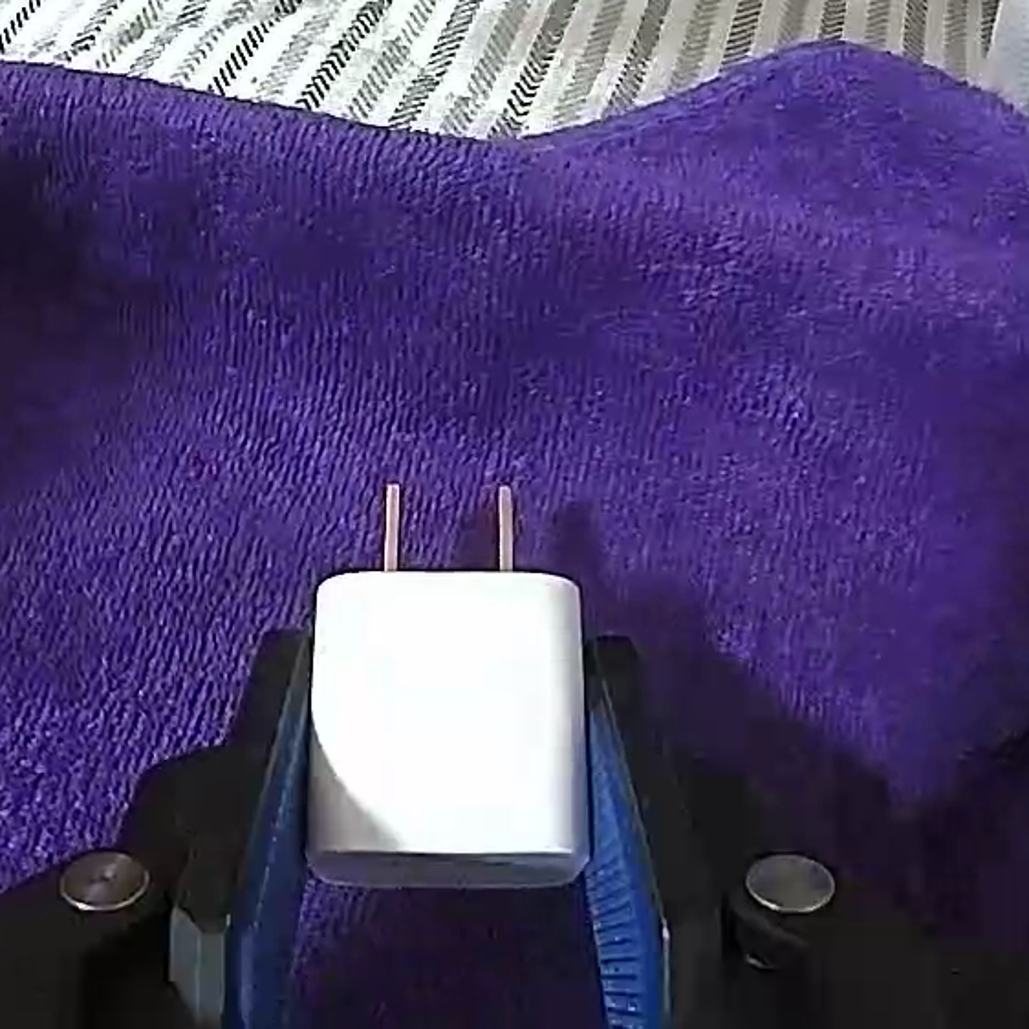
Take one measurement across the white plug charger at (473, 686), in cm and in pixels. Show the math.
Actual span ≈ 2.6 cm
Edge pixels: (312, 686), (583, 686)
Apparent span = 583 - 312 = 271 px
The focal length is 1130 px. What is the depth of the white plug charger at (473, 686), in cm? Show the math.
Depth = focal length × actual span / apparent span = 1130 × 2.6 / 271 = 10.8 cm
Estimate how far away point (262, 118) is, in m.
0.131
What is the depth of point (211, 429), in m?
0.142
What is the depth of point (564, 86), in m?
0.186
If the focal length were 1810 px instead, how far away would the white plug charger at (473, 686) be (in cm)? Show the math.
Depth = focal length × actual span / apparent span = 1810 × 2.6 / 271 = 17.4 cm
